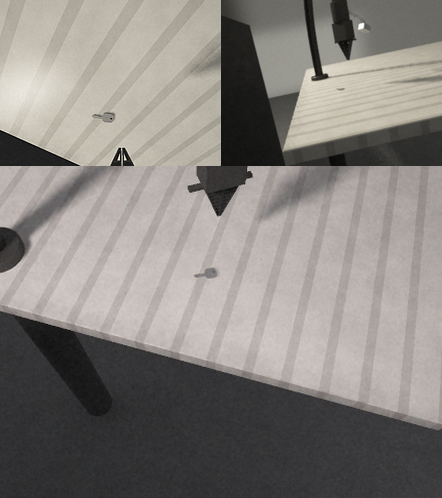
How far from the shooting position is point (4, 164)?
49.9 cm

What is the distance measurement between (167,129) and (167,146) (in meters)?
0.05

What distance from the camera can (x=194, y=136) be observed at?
0.23m

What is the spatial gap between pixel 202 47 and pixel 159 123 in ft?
0.47

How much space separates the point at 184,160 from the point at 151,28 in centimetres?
28.1

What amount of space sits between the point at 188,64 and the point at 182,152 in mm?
194

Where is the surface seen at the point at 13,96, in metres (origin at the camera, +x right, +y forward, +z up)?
(-0.166, 0.227, -0.024)

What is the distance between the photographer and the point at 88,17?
0.17m

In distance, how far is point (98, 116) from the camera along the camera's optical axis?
0.738 ft

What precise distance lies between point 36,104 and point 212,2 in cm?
29.9

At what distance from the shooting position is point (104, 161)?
27.5 cm

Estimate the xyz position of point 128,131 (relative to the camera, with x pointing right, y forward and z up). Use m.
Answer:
(0.035, 0.236, -0.095)

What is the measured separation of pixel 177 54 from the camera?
0.571 ft

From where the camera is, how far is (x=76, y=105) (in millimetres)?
223

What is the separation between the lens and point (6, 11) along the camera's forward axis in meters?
0.18

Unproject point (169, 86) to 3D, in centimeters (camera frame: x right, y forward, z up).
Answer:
(9.5, 19.3, -0.7)

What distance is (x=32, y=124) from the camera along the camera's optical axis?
9.80 inches
